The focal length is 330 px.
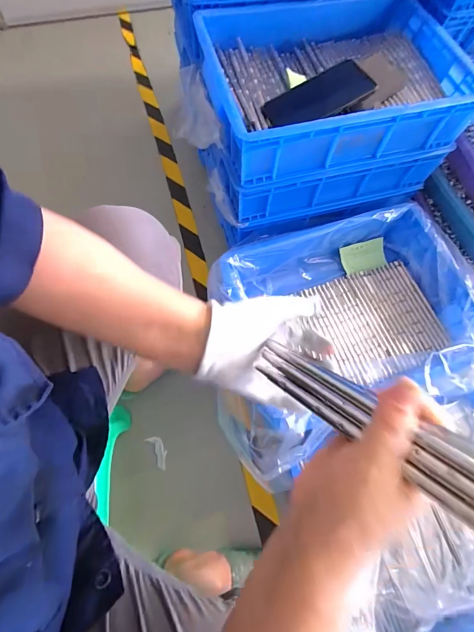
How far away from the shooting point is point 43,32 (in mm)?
1063

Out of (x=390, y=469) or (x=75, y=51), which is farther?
(x=75, y=51)

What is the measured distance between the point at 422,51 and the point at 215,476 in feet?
2.740

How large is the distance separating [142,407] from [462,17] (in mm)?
946

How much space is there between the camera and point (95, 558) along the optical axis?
13.75 inches

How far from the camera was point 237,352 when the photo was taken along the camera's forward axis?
11.03 inches

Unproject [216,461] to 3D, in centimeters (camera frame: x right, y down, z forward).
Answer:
(-3.7, 26.3, 67.6)

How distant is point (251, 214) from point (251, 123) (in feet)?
0.517

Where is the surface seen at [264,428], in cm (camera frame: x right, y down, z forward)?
(4.2, 16.0, 52.6)

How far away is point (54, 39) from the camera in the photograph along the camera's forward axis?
1.072 meters

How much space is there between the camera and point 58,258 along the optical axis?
259 millimetres

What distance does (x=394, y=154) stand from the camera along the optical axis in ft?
1.722

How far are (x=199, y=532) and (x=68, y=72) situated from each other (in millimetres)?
1530

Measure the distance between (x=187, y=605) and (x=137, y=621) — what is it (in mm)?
42

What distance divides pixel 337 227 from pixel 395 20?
1.290 feet

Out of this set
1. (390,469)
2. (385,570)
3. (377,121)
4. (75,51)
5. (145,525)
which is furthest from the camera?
(75,51)

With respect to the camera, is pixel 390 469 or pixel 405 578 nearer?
pixel 390 469

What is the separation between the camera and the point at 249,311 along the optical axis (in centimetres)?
28.9

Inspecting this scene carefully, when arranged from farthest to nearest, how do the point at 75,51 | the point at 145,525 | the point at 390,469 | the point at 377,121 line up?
the point at 75,51
the point at 145,525
the point at 377,121
the point at 390,469

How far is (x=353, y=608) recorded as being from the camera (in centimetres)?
52.8

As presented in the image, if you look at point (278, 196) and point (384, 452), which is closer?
point (384, 452)

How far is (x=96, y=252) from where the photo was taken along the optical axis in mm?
270

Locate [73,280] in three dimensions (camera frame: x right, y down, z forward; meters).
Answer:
(-0.129, -0.031, 0.264)
